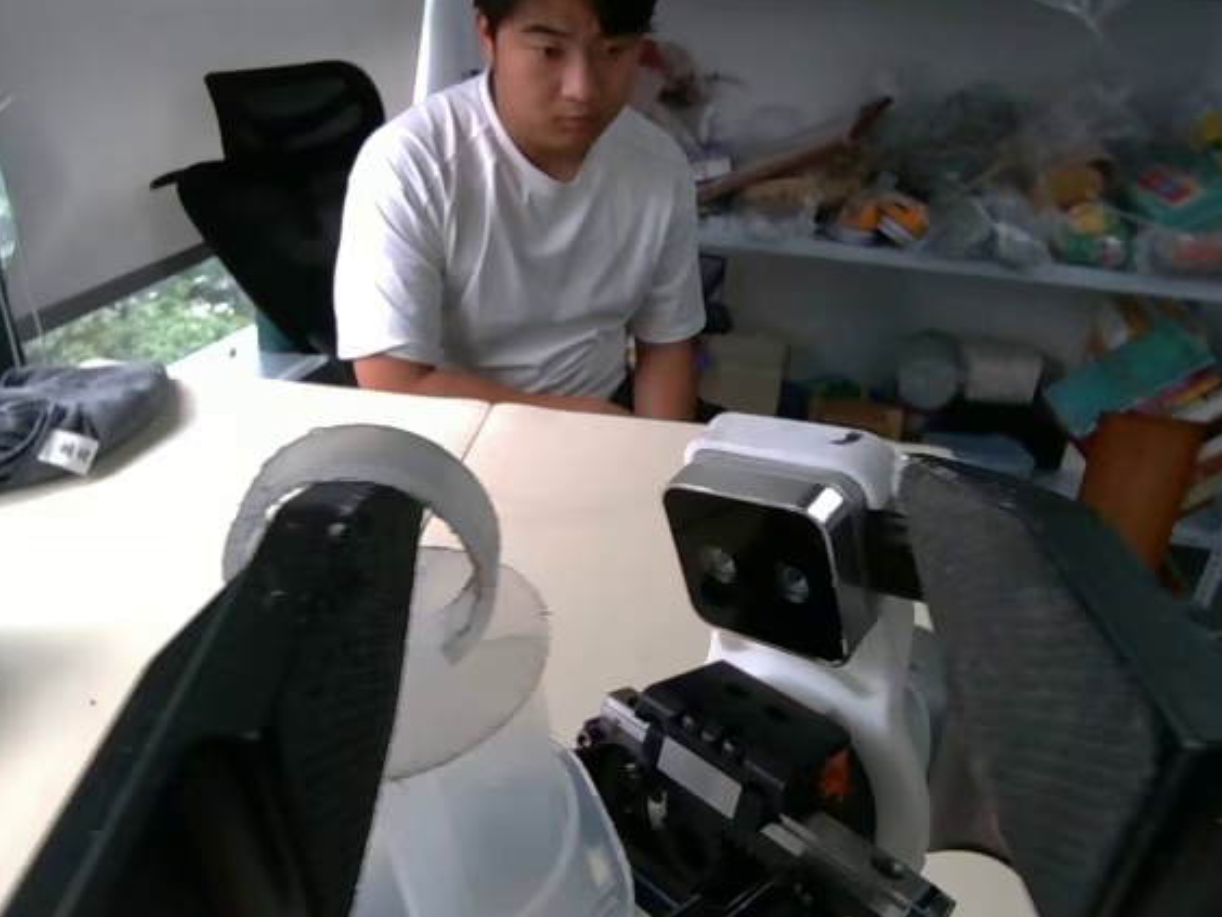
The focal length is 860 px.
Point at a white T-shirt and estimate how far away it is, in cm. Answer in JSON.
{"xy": [499, 272], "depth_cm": 100.4}
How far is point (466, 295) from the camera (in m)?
1.009
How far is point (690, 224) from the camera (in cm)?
111.5
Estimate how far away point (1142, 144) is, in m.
1.501
